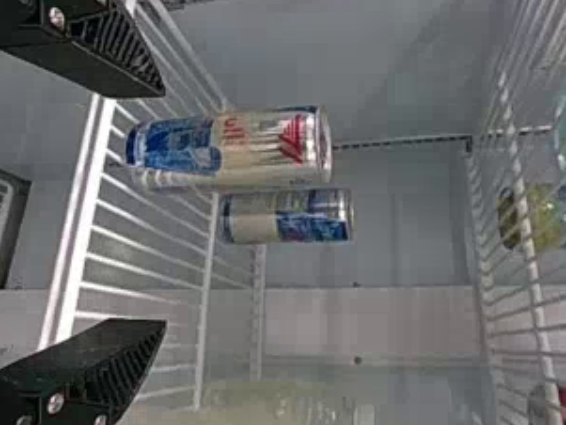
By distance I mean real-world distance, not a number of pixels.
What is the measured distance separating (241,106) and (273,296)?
24.6 cm

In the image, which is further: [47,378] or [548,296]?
[548,296]

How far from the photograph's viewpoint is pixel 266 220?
1.308ft

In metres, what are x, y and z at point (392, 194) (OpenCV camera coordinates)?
(0.153, -0.025, 0.560)

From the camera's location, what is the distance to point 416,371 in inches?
18.97

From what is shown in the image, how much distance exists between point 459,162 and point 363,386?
0.319m

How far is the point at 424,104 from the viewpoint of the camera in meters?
0.454

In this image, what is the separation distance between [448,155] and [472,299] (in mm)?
199

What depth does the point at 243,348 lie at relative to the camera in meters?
0.524

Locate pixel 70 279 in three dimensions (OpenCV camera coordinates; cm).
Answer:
(-11.5, 3.6, 23.0)

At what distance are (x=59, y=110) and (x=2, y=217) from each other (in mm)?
303

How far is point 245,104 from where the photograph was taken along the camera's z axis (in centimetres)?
47.3

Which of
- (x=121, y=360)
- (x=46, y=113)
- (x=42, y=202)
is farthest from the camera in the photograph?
(x=42, y=202)

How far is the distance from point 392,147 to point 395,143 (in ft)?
0.041

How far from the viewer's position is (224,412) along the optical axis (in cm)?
27.0

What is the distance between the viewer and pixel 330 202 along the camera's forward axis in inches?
15.16

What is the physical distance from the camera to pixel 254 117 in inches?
10.13

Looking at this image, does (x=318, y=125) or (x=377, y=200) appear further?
(x=377, y=200)

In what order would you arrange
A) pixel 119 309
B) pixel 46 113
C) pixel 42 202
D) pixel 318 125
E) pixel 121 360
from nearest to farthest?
pixel 121 360, pixel 318 125, pixel 46 113, pixel 119 309, pixel 42 202

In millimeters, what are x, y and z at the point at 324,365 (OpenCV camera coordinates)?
(52, 190, 505)

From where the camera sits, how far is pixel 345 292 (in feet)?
1.712

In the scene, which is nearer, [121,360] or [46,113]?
[121,360]

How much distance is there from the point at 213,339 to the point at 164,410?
258mm
